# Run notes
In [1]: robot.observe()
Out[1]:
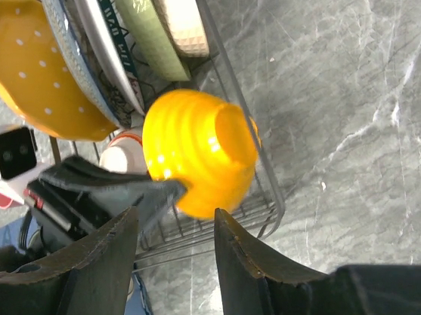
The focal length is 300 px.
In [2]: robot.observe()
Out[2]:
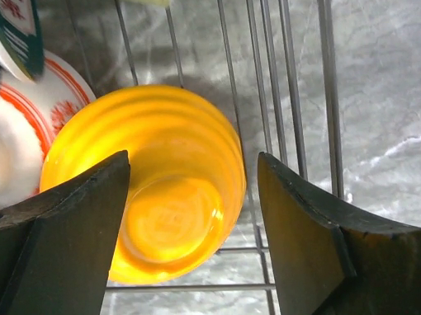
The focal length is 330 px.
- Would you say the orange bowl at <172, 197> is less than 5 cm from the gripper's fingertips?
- yes
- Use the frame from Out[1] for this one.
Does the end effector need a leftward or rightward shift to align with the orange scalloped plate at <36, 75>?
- It's left for the orange scalloped plate at <36, 75>.
